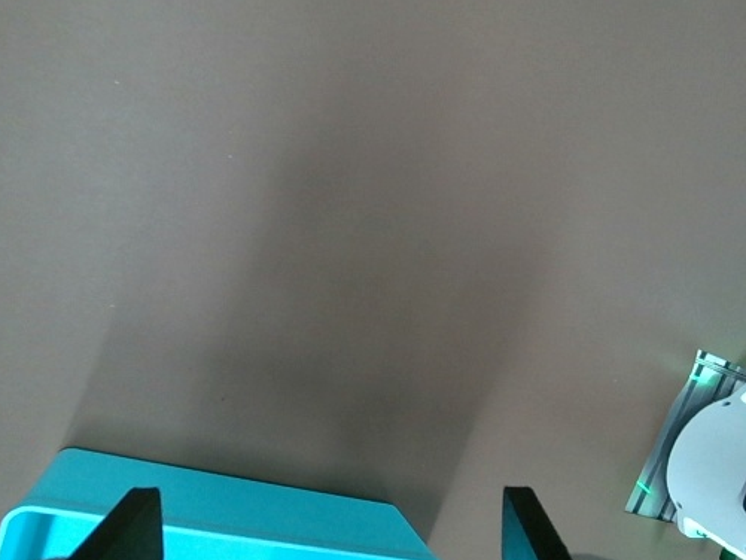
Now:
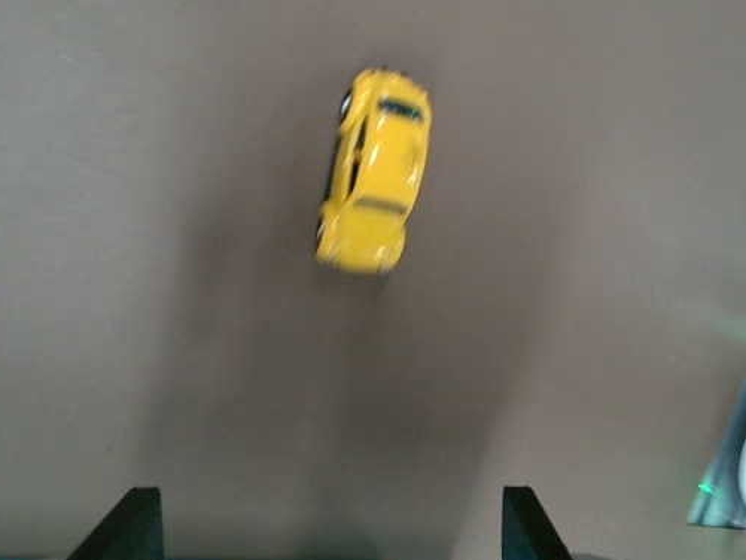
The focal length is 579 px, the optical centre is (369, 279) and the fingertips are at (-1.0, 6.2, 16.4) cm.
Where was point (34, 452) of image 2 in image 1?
[181, 394]
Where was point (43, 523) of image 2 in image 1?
[180, 442]
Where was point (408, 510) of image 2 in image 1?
[412, 467]
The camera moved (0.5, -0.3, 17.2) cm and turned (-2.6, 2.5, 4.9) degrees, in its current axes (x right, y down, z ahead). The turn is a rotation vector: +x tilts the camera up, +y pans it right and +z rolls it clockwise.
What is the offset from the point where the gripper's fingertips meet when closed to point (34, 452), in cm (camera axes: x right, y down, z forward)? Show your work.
Same point in image 1: (181, 394)
Lens distortion: small
Corrected for the turn = (181, 394) rotated by (2.6, -2.5, -4.9) degrees = (164, 385)
Parallax in x = 164 - 34 = 130 px
Pixels from centre = 164 - 369 = -205 px
Depth = (focal length * move right - pixels from centre * move ahead) / parallax = (579 * 0.5 - (-205) * 17.2) / 130 = (289.5 - (-3526)) / 130 = 3815.5 / 130 = 29.4 cm
Right of the camera: about -17.2 cm
Down from the camera: about 8.9 cm
Offset = (right, down, depth) - fingertips = (-17.2, 8.9, 29.4) - (-1.0, 6.2, 16.4) = (-16.2, 2.7, 13.0) cm
Would closing now pinch that exact spot? no
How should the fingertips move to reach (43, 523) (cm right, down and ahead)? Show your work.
Same point in image 1: (180, 442)
Lens distortion: small
Corrected for the turn = (180, 442) rotated by (2.6, -2.5, -4.9) degrees = (168, 433)
Parallax in x = 168 - 43 = 125 px
Pixels from centre = 168 - 369 = -201 px
Depth = (focal length * move right - pixels from centre * move ahead) / parallax = (579 * 0.5 - (-201) * 17.2) / 125 = (289.5 - (-3457.2)) / 125 = 3746.7 / 125 = 30.0 cm
Right of the camera: about -17.1 cm
Down from the camera: about 12.8 cm
Offset = (right, down, depth) - fingertips = (-17.1, 12.8, 30.0) - (-1.0, 6.2, 16.4) = (-16.1, 6.6, 13.6) cm
Would closing now pinch that exact spot? no
